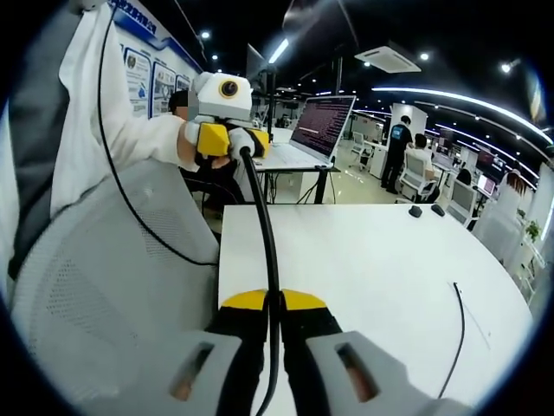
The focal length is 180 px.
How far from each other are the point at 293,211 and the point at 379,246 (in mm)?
290

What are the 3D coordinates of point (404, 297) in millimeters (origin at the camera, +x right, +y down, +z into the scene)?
(279, 192, 293)

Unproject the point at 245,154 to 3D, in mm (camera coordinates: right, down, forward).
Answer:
(-24, -43, 137)

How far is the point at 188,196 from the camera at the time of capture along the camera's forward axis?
0.338m

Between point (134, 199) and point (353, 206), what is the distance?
0.678m

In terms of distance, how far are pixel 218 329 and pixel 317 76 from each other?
18.660 feet

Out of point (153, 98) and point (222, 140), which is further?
point (153, 98)

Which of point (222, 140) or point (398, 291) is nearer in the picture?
point (222, 140)

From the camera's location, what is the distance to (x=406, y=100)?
13.276 feet

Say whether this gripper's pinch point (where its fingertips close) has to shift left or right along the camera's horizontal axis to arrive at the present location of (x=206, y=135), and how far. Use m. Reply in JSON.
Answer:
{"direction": "left", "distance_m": 0.071}

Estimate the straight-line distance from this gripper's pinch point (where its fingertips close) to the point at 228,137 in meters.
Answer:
0.137

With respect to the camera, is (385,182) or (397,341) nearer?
(397,341)

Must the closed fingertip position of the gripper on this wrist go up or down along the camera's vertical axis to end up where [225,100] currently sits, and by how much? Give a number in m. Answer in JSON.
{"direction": "up", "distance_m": 0.210}

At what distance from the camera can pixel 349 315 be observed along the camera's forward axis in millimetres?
269

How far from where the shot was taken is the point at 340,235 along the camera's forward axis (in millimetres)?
489

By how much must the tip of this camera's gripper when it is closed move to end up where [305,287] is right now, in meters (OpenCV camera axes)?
(0.051, 0.087, 0.202)

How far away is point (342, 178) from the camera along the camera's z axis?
135.28 inches

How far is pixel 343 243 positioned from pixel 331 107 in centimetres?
46.3

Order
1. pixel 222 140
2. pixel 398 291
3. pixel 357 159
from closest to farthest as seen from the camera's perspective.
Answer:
pixel 222 140
pixel 398 291
pixel 357 159

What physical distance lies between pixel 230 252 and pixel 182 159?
225mm

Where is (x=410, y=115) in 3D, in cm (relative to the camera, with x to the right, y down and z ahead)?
(428.5, -300.7, 409.5)

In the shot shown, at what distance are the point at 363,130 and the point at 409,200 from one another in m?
3.390

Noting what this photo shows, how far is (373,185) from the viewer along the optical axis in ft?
10.823

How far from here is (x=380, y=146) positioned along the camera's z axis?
3.498 meters

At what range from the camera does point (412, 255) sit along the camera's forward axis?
16.50 inches

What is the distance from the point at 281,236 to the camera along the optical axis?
0.464m

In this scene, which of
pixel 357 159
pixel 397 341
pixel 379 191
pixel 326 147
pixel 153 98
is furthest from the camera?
pixel 357 159
